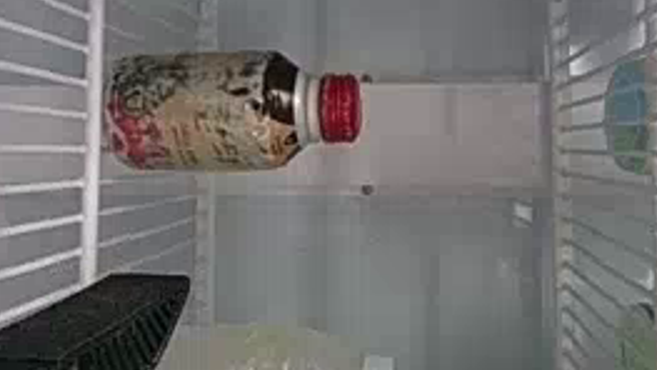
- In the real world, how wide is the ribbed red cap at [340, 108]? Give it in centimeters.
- The true width of the ribbed red cap at [340, 108] is 2.1 centimeters.
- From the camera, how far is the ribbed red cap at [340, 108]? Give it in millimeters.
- The range from the camera to the ribbed red cap at [340, 108] is 283 millimeters.
